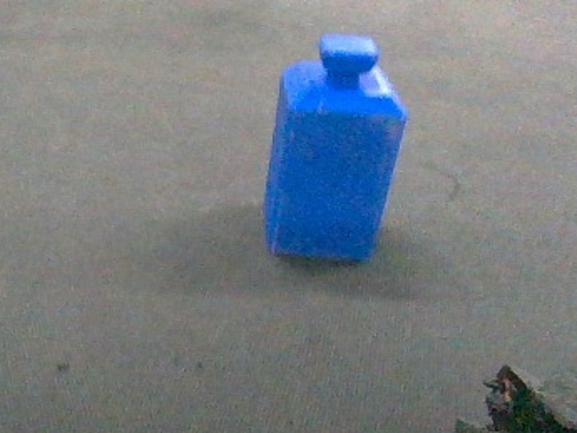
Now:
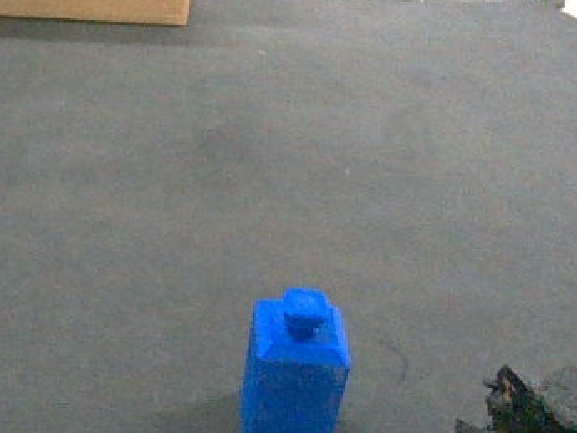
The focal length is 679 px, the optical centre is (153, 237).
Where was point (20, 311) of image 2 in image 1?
[2, 138]
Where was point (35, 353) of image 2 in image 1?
[18, 170]
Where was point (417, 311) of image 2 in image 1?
[462, 143]
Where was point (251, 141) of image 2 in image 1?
[262, 19]
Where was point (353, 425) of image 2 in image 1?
[401, 234]
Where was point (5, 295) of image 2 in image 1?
out of view
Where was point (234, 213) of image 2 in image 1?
[247, 68]
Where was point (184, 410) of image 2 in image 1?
[196, 218]
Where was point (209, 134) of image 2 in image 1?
[216, 13]
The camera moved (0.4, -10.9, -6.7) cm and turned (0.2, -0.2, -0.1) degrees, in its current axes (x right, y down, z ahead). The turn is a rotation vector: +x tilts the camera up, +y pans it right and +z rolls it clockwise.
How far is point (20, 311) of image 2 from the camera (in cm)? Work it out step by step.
Match in image 1: (2, 138)
Lens distortion: small
Without the rotation = (2, 138) rotated by (-0.2, 0.2, 0.1) degrees = (5, 140)
Shift in y = 140 − 311 = -171 px
Pixels from centre = 140 − 237 = -97 px
Depth = (focal length × move down − pixels from centre × move ahead) ÷ shift = (679 × (-10.9) − (-97) × (-6.7)) ÷ (-171) = (-7401.1 − 649.9) ÷ (-171) = -8051 ÷ (-171) = 47.1 cm
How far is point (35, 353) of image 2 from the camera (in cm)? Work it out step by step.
Match in image 1: (18, 170)
Lens distortion: small
Without the rotation = (18, 170) rotated by (-0.2, 0.2, 0.1) degrees = (21, 172)
Shift in y = 172 − 353 = -181 px
Pixels from centre = 172 − 237 = -65 px
Depth = (focal length × move down − pixels from centre × move ahead) ÷ shift = (679 × (-10.9) − (-65) × (-6.7)) ÷ (-181) = (-7401.1 − 435.5) ÷ (-181) = -7836.6 ÷ (-181) = 43.3 cm
